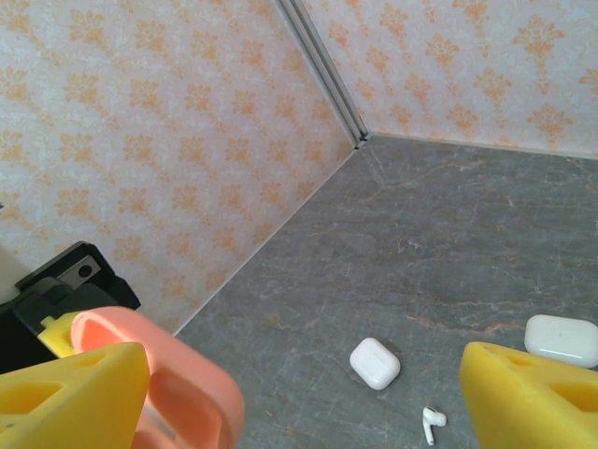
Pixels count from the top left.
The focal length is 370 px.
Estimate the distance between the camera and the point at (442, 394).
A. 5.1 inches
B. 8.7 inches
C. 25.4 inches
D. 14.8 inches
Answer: D
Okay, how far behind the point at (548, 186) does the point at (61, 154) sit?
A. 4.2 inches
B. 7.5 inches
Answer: A
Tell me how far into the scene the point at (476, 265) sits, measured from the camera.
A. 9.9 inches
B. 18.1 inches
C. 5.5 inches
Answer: B
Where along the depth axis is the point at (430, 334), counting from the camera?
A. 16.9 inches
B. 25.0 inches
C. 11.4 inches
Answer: A
